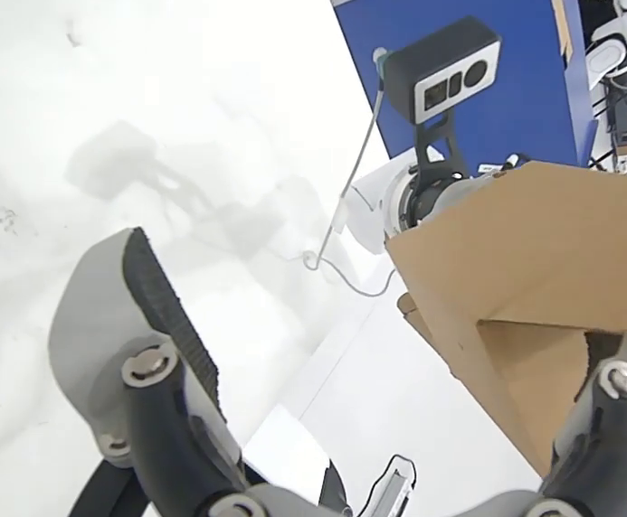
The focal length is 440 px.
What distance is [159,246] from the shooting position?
376 mm

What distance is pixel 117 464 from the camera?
8.8 centimetres

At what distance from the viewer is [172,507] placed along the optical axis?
0.231 feet

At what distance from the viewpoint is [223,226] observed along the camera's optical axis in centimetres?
41.8

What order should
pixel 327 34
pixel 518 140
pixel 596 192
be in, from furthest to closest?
pixel 518 140 → pixel 327 34 → pixel 596 192

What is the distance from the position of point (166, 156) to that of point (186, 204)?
0.042 metres

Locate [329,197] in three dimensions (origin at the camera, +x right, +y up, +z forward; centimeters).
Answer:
(2.0, 7.2, 51.7)

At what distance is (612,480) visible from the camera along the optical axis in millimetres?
63

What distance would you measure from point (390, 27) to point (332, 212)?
77.8cm

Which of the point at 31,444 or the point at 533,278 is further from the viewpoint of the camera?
the point at 31,444

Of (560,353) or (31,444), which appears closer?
(560,353)

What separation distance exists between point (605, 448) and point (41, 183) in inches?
13.74

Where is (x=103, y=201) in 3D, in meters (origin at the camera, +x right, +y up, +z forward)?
(-0.154, 0.043, 0.345)

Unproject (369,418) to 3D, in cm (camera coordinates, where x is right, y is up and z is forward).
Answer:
(22.5, -64.5, 174.8)

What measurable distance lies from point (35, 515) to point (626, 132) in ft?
17.083

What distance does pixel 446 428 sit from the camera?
7.381 feet

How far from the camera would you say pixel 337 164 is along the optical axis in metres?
0.524

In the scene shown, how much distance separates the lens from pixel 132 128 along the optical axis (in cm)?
35.6

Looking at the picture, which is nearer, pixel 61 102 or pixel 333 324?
pixel 61 102

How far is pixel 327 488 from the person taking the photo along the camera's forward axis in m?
1.025

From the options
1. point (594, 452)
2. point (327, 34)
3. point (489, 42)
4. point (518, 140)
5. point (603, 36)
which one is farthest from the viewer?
point (603, 36)

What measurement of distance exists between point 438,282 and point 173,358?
3.42 inches

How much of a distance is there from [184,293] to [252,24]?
0.873 ft
